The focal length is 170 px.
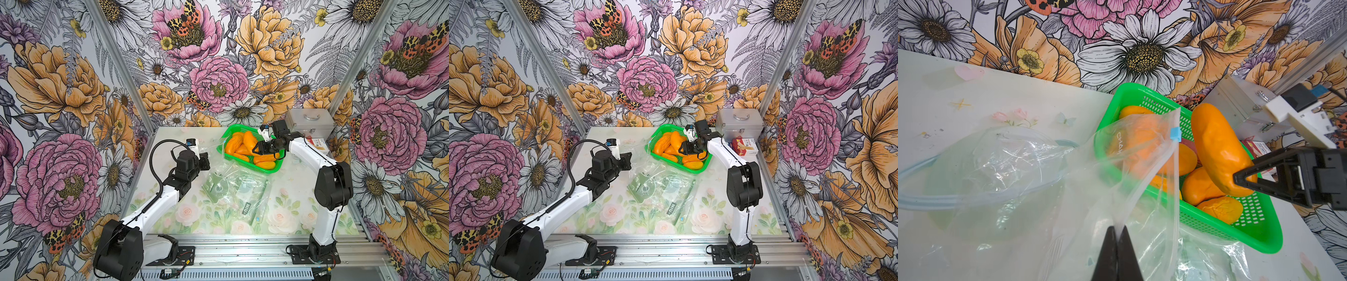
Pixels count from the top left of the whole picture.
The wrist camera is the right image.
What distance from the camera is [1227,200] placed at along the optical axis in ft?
1.18

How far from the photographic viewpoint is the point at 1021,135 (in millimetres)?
328

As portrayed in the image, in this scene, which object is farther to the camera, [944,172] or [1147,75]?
[1147,75]

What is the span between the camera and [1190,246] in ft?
1.07

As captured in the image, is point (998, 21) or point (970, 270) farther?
point (998, 21)

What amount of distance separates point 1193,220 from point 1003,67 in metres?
0.51

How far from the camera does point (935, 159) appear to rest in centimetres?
25.2

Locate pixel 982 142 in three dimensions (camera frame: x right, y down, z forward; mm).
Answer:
(-245, 2, 294)

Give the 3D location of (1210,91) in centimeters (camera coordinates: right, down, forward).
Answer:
(31.4, -16.4, 61.5)

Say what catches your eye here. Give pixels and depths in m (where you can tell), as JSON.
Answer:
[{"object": "clear zip-top bag", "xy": [1131, 163]}, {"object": "green basket", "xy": [1262, 239], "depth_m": 0.308}, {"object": "mango", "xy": [1220, 150], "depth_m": 0.259}]

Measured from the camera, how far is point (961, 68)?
36.2cm

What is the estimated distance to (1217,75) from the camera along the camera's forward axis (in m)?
0.57

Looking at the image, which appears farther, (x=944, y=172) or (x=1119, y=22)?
(x=1119, y=22)

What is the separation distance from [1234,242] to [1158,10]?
1.600 ft

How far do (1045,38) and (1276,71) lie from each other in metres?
0.76

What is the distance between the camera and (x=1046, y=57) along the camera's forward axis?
0.41m

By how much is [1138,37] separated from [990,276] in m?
0.49

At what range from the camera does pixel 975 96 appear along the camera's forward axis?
33.8cm
